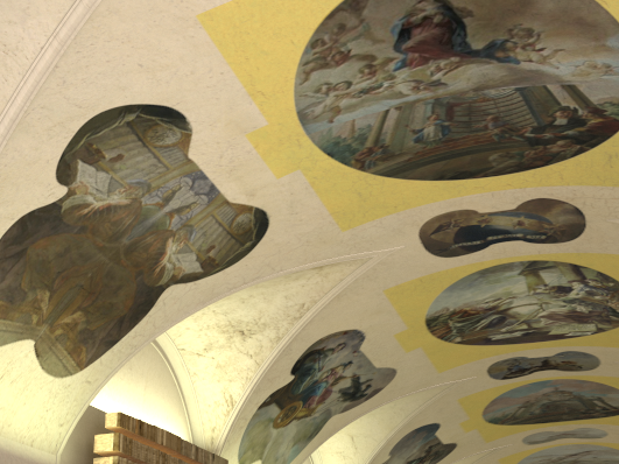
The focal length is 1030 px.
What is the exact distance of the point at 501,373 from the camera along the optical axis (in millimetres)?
22364

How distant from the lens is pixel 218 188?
12.2 m

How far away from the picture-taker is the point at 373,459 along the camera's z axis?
23.9 meters

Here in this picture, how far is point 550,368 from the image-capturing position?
22354 mm

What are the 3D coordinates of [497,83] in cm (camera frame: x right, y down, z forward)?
(207, -164, 1132)

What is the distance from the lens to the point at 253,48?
10.3m

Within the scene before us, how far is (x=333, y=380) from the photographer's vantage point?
18940 mm

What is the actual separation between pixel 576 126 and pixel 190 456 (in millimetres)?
7498

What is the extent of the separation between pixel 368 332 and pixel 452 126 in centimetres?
648

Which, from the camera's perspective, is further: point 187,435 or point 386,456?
point 386,456

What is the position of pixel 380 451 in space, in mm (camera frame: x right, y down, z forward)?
(1655, 5116, 23871)

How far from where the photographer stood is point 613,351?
68.0 feet

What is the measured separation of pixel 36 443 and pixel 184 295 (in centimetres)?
262

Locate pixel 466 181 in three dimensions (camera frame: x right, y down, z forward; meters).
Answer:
(2.08, -0.67, 13.59)

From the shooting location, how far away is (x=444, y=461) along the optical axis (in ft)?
91.6

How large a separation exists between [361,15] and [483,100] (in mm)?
2236

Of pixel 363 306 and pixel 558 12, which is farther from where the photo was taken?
pixel 363 306

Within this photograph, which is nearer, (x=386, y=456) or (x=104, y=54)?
(x=104, y=54)

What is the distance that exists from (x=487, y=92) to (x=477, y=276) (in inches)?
231

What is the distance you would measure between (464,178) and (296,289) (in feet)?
11.7

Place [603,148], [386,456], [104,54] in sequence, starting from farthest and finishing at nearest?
[386,456]
[603,148]
[104,54]

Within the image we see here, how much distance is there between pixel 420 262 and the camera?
52.3 feet

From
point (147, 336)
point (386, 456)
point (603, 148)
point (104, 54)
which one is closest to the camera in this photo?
point (104, 54)
